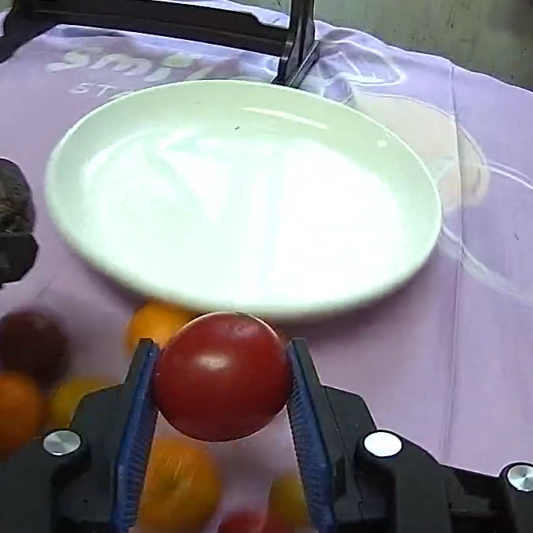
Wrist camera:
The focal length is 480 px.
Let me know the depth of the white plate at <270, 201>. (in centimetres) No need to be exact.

33 cm

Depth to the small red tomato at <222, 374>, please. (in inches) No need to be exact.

4 in

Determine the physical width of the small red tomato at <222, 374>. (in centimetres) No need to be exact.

3 cm

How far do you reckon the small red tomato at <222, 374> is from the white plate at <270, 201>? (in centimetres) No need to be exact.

24 cm

